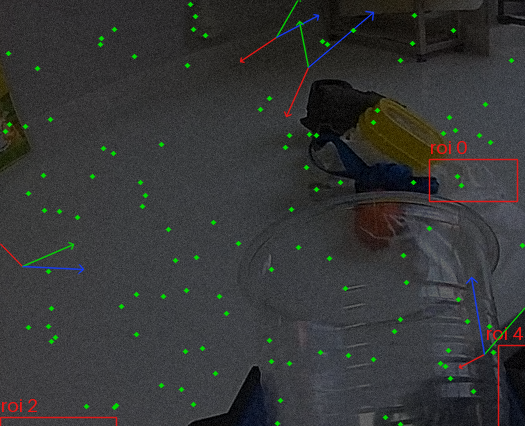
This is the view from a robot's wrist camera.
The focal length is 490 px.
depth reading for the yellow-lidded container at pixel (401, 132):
31.3 centimetres
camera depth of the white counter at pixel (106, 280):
32.4 centimetres
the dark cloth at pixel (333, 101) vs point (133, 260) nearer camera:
point (133, 260)
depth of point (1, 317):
31.7 centimetres
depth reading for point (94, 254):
35.6 centimetres
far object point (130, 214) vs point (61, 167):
point (61, 167)
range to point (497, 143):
36.9 centimetres
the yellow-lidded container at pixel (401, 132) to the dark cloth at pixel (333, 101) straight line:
10.4 centimetres
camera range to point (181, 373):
23.9 centimetres
